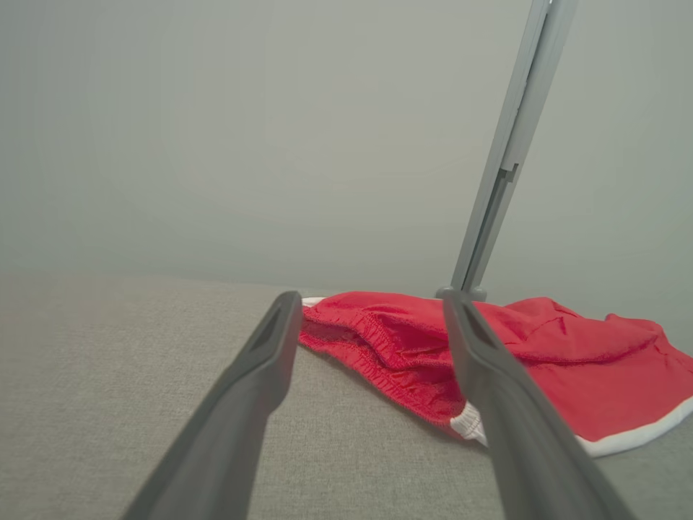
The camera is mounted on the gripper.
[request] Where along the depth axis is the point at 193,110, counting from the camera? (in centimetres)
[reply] Approximately 54.2 cm.
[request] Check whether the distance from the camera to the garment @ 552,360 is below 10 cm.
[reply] No.
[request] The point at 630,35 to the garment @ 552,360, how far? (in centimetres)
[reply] Approximately 60.0 cm.
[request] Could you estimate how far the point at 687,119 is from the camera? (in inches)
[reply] Approximately 23.0 in.
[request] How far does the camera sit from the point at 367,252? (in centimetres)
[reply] Approximately 66.6 cm.
